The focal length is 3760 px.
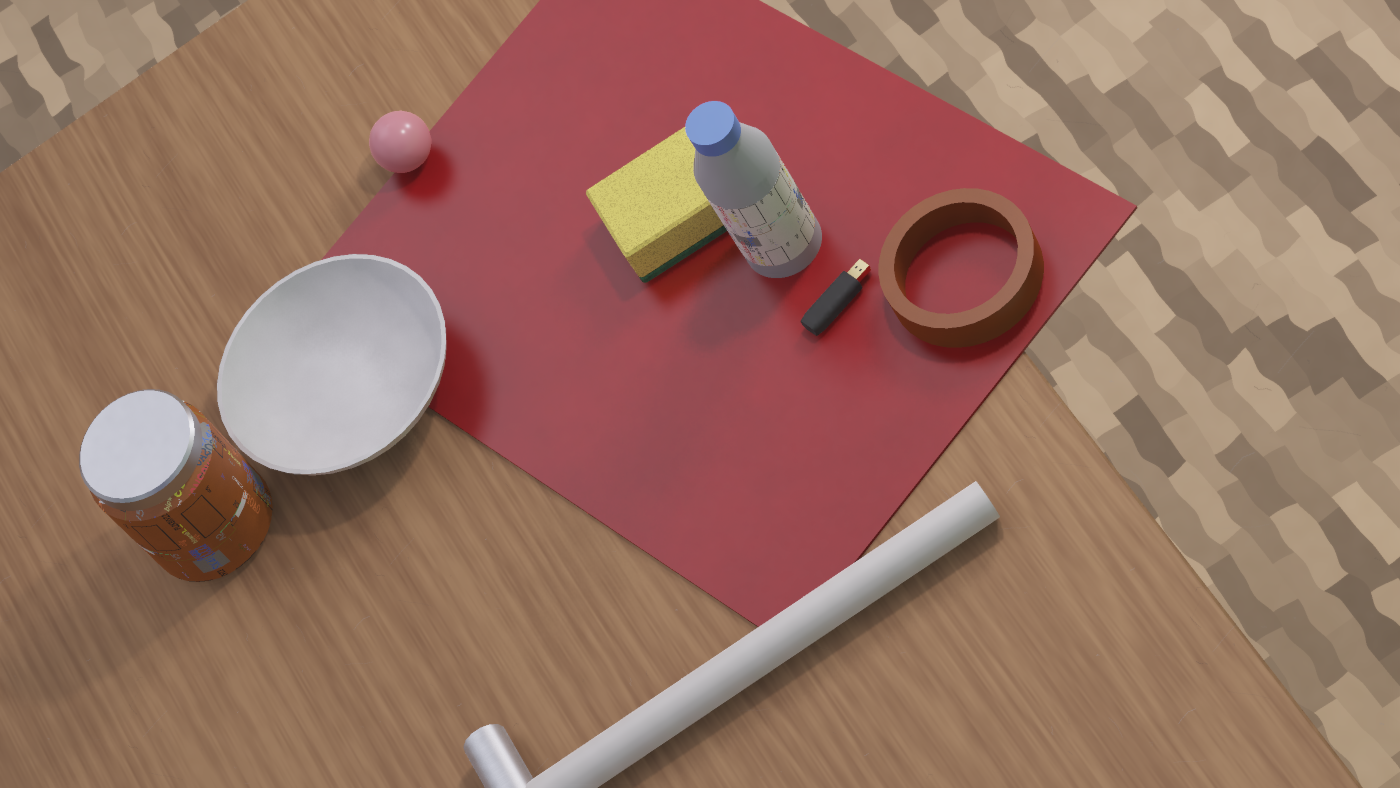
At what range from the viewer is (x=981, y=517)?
214.8cm

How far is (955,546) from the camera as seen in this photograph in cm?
215.7

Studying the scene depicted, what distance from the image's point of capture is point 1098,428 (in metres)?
3.00

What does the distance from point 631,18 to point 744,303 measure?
0.24m

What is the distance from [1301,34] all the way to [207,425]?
1.20 m

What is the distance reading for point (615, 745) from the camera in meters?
2.15

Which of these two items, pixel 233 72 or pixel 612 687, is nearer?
pixel 612 687

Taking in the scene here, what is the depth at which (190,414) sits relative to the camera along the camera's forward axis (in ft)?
7.39

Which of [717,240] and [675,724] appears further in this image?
[717,240]

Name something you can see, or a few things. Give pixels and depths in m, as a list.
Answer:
- ball [400, 141]: 2.393 m
- sponge [657, 207]: 2.302 m

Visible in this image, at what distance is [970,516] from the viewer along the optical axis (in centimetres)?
214.7

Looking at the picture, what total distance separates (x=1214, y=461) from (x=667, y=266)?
77.5 cm

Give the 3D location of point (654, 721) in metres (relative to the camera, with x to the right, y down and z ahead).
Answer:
(-0.026, 0.187, 2.150)

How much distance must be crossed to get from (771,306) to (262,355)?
13.08 inches

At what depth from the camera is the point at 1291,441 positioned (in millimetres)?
2940

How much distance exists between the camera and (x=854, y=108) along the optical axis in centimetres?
233.3

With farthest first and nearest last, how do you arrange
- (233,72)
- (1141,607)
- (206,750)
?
(233,72), (206,750), (1141,607)

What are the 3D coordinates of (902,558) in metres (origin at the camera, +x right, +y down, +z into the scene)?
(0.116, 0.094, 2.147)
